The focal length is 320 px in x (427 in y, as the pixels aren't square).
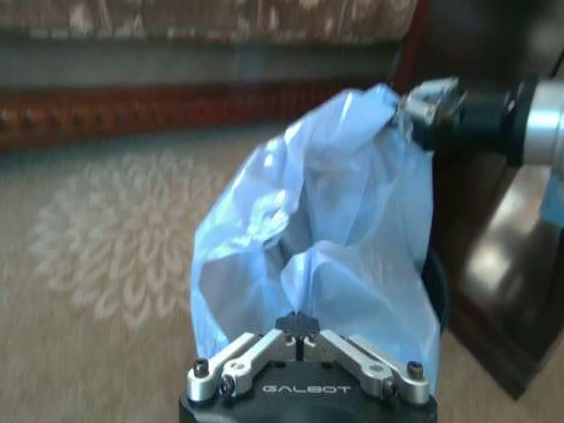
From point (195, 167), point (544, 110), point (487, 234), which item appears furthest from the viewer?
point (195, 167)

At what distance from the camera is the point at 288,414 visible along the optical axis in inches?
4.33

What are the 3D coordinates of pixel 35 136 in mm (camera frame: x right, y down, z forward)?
(-489, -111, 629)

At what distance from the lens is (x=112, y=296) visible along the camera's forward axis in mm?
546

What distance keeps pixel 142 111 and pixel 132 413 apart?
0.502m

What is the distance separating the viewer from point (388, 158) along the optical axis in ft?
1.154

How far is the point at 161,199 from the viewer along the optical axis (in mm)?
743

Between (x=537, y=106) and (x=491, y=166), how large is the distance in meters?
0.300

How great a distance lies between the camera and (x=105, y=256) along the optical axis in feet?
1.961

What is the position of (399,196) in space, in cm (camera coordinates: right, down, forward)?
(12.6, -1.2, 34.4)

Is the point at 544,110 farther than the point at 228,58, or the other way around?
the point at 228,58

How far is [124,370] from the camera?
471 mm

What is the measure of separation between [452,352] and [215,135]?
2.508 ft

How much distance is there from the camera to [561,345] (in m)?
0.698

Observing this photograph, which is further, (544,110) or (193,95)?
(193,95)

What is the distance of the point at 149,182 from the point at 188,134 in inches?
9.13

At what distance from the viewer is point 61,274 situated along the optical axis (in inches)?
21.70

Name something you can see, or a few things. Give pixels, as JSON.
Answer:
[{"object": "garbage bag", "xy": [325, 236]}]
